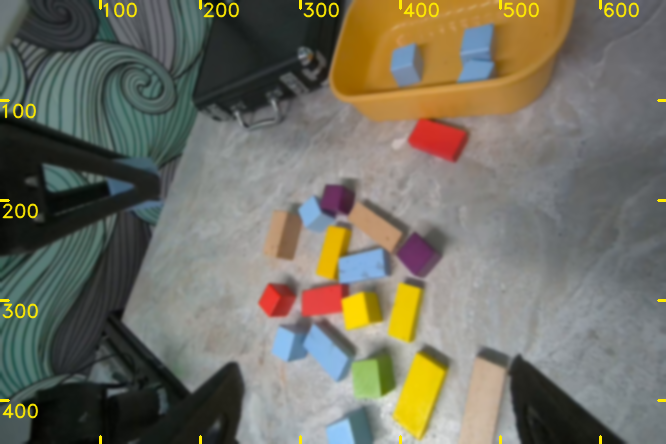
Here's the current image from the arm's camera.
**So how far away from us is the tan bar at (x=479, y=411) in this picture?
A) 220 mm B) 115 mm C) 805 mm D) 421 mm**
A) 220 mm

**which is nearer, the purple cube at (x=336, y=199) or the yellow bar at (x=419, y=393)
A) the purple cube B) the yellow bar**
B) the yellow bar

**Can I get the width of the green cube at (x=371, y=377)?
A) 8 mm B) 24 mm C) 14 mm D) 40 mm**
D) 40 mm

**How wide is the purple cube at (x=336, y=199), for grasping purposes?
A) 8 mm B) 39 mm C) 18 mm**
B) 39 mm

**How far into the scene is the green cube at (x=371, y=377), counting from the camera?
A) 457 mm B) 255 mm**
B) 255 mm

